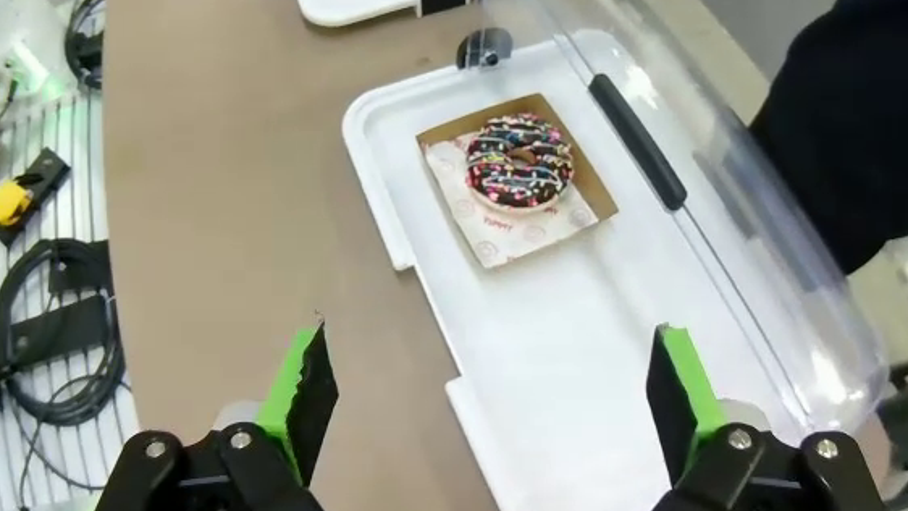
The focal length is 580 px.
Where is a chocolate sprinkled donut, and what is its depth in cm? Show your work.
Pixel: (519, 157)
Opposite edges: (467, 160), (572, 160)
Span in the image = 572 - 467 = 105 px
Actual span ~ 9.0 cm
Distance = focal length * actual span / span in the image = 580 * 9.0 / 105 = 49.7 cm
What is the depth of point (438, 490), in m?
0.393
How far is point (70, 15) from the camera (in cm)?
80.4
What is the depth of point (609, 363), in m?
0.440
